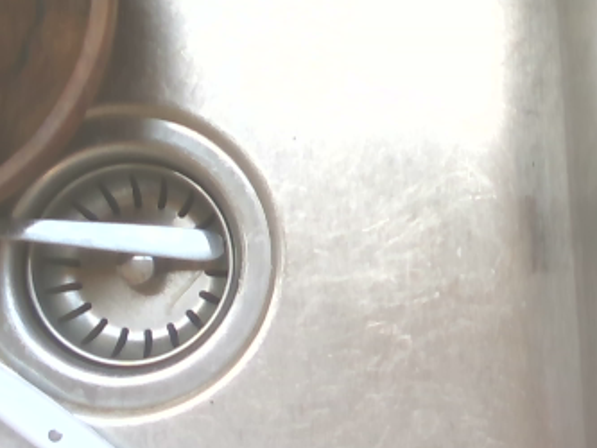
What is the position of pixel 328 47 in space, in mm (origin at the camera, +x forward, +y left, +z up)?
(411, -12, 67)

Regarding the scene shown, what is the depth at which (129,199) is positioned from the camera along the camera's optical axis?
0.419m

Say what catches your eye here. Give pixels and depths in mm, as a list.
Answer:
- drain [129,271]: 414 mm
- white-handled utensil [24,404]: 401 mm
- basin floor [416,260]: 403 mm

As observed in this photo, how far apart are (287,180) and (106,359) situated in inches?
3.72

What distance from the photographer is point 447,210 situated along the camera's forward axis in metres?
0.403

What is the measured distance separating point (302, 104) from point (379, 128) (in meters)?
0.030

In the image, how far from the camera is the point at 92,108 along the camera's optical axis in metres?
0.415

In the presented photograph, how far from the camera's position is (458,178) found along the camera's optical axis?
1.323 ft

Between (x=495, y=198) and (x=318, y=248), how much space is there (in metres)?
0.069

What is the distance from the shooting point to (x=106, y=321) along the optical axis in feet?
1.368

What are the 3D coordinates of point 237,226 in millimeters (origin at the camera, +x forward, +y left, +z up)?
(410, 23, -1)

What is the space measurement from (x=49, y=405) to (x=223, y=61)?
0.141 metres

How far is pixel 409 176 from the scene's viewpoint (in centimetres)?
40.5

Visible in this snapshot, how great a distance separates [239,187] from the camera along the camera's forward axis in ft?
1.345

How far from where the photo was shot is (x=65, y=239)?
16.26 inches
